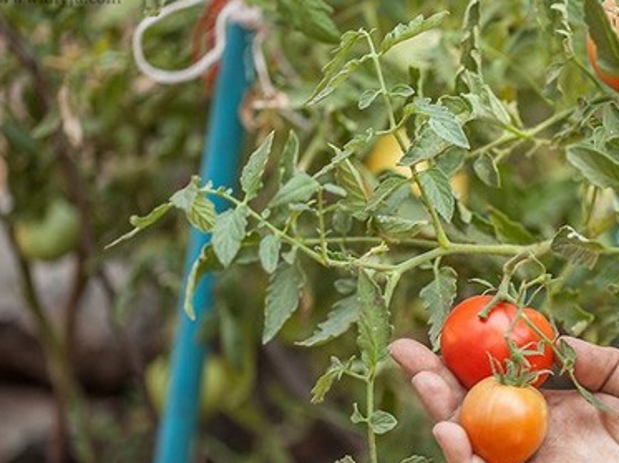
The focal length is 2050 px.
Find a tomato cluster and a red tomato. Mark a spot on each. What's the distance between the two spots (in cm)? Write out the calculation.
Tomato cluster: at (500, 375), depth ≈ 114.7 cm
Red tomato: at (492, 339), depth ≈ 115.3 cm
Gap in the image plane ≈ 2.1 cm
Depth gap = 115.3 - 114.7 = 0.6 cm
Distance = √(gap in the image plane² + depth gap²) = √(2.1² + 0.6²) = 2.2 cm
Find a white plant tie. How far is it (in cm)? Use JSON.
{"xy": [219, 40], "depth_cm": 160.1}
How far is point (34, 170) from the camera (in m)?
1.787
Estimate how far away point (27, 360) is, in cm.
223.8
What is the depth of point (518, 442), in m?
1.135
